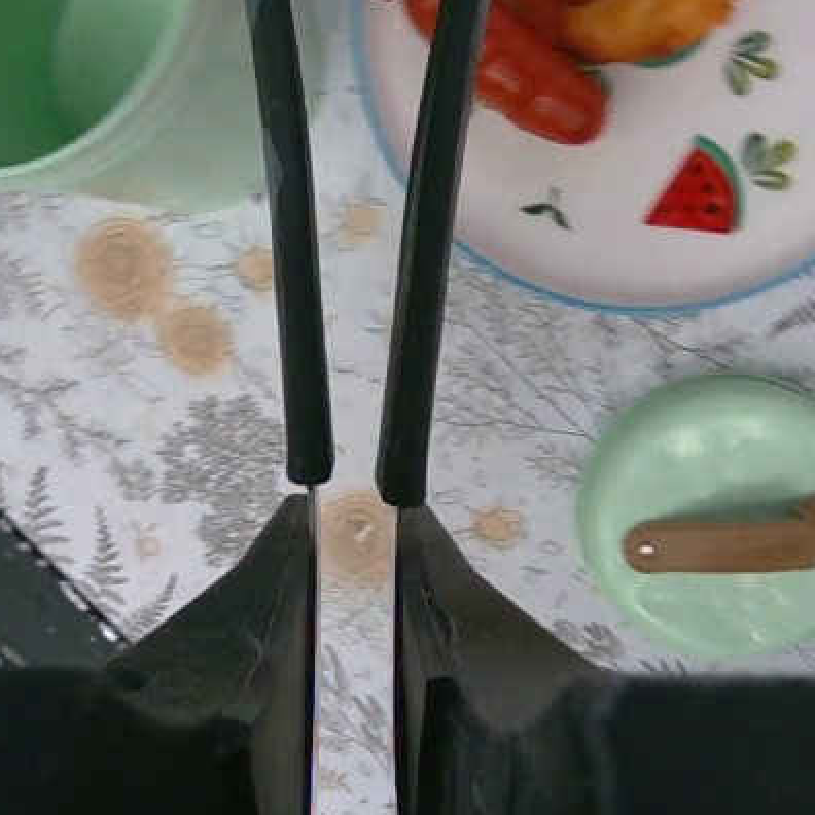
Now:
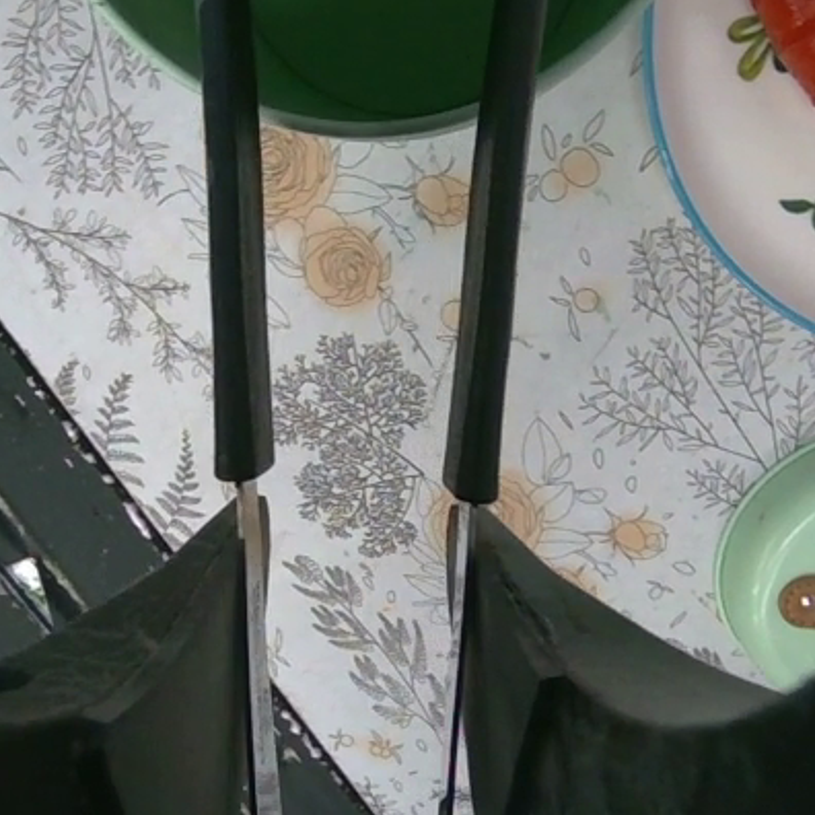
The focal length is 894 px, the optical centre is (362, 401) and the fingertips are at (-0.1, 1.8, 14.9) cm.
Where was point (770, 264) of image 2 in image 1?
[532, 262]
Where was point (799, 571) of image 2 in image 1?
[632, 521]
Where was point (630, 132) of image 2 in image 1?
[393, 184]
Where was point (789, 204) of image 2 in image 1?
[529, 209]
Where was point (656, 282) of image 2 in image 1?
[450, 298]
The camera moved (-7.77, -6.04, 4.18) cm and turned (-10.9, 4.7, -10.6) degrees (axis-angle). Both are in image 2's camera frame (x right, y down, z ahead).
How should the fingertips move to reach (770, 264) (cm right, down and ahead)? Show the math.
Same point in image 1: (532, 262)
Lens distortion: small
Without the rotation = (532, 262) rotated by (10.9, -4.7, 10.6) degrees = (503, 113)
Parallax in x = 503 - 770 = -267 px
Pixels from centre = 503 - 362 = 141 px
Depth = (focal length * move right - pixels from centre * move ahead) / parallax = (894 * (-7.77) - 141 * 4.18) / (-267) = (-6946.38 - 589.38) / (-267) = -7535.76 / (-267) = 28.2 cm
Right of the camera: about 13.0 cm
Down from the camera: about -4.4 cm
From the fingertips = (right, down, depth) - fingertips = (13.0, -4.4, 28.2) - (-0.1, 1.8, 14.9) = (13.1, -6.2, 13.3) cm
Would closing now pinch that exact spot? no
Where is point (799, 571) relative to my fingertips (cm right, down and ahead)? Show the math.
Same point in image 1: (632, 521)
Lens distortion: small
Without the rotation = (632, 521) rotated by (10.9, -4.7, 10.6) degrees = (541, 390)
Parallax in x = 541 - 799 = -258 px
Pixels from centre = 541 - 362 = 179 px
Depth = (focal length * move right - pixels from centre * move ahead) / parallax = (894 * (-7.77) - 179 * 4.18) / (-258) = (-6946.38 - 748.22) / (-258) = -7694.6 / (-258) = 29.8 cm
Right of the camera = (x - centre x) * depth / focal length = (799 - 362) * 29.8 / 894 = 14.6 cm
Down from the camera = (y - centre y) * depth / focal length = (571 - 401) * 29.8 / 894 = 5.7 cm
From the fingertips = (right, down, depth) - fingertips = (14.6, 5.7, 29.8) - (-0.1, 1.8, 14.9) = (14.7, 3.9, 14.9) cm
Would closing now pinch that exact spot? no
